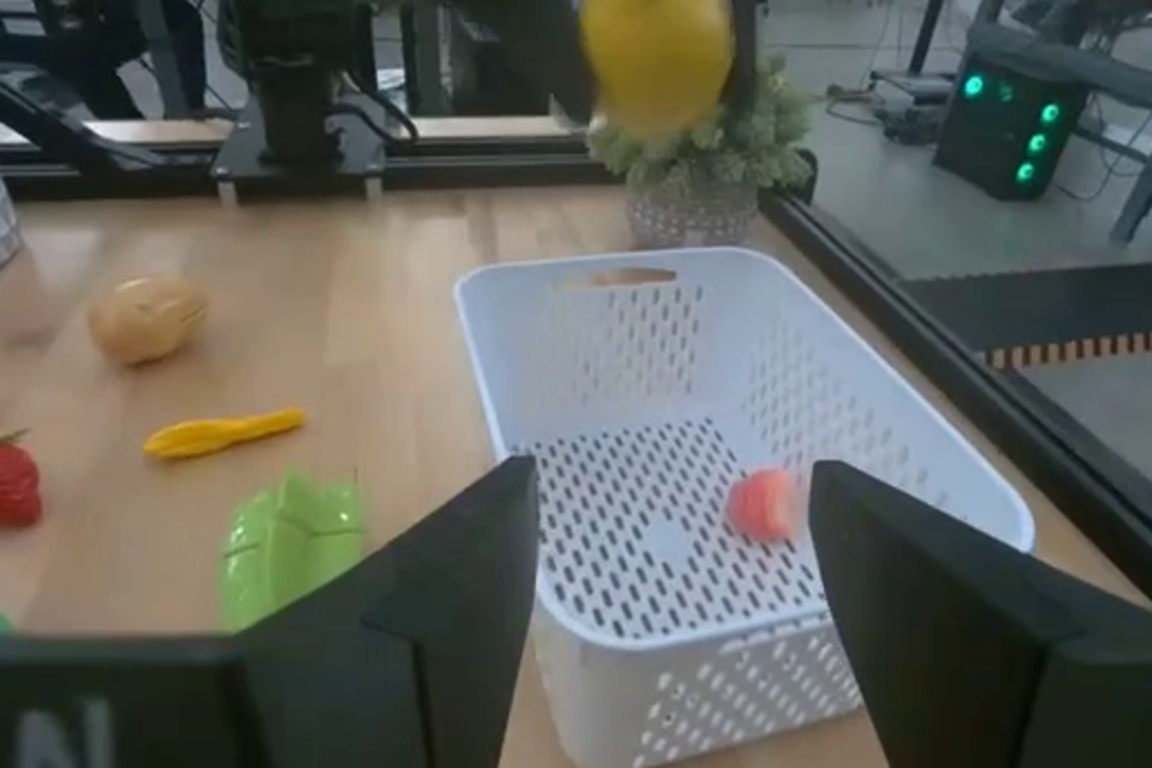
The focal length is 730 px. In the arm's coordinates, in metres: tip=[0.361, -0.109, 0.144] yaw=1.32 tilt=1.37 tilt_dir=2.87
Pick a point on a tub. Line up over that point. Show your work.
Tub: at (724, 469)
Where the gripper would land: below the picture
Gap right in the picture ≈ 0.057 m
Gap up in the picture ≈ 0.189 m
Picture right, in the arm's axes = (cos(yaw), sin(yaw)) = (cos(1.32), sin(1.32)) = (0.248, 0.969)
Picture up, in the arm's axes = (-sin(yaw), cos(yaw)) = (-0.969, 0.248)
Move = gap right · picture right + gap up · picture up = 0.057 · (0.248, 0.969) + 0.189 · (-0.969, 0.248) = (-0.169, 0.102) m
Target = tip + move = (0.361, -0.109) + (-0.169, 0.102) = (0.192, -0.007) m
Length of the move = √((-0.169)² + 0.102²) = 0.197 m
Lined up already (within 0.02 m)? 0.197 ≥ 0.02, so no
